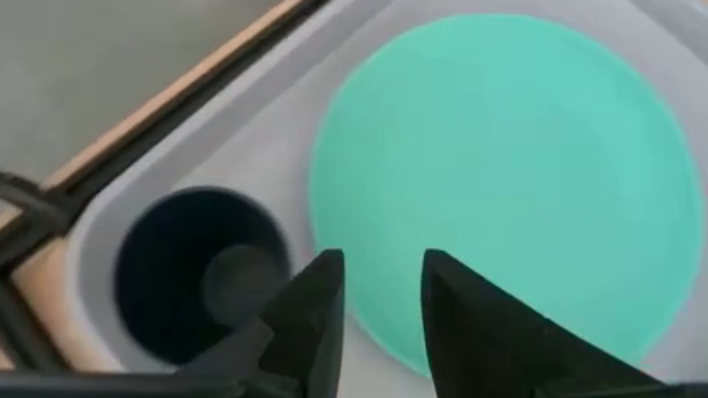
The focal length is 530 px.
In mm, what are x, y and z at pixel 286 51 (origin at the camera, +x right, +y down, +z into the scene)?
(-47, -101, 354)

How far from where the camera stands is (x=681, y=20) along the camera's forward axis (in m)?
0.385

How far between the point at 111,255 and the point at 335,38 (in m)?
0.214

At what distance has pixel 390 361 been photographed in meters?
0.334

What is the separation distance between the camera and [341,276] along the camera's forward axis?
0.093 m

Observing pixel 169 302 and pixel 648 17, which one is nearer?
pixel 169 302

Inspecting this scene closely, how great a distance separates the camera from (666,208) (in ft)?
1.159

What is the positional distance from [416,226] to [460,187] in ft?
0.135

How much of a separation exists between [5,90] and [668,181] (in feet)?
4.387

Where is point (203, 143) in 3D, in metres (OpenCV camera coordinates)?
(-0.101, -0.037, 0.348)

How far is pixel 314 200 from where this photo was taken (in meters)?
0.340

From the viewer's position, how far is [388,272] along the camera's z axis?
0.340 m

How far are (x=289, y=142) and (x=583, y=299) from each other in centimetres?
22.0

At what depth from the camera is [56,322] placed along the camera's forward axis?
332 mm

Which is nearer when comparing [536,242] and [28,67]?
[536,242]

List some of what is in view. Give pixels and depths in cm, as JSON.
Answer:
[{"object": "dark cup", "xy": [202, 273], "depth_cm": 34.0}]

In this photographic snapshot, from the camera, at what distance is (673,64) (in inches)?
15.27

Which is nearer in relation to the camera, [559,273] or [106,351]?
[106,351]
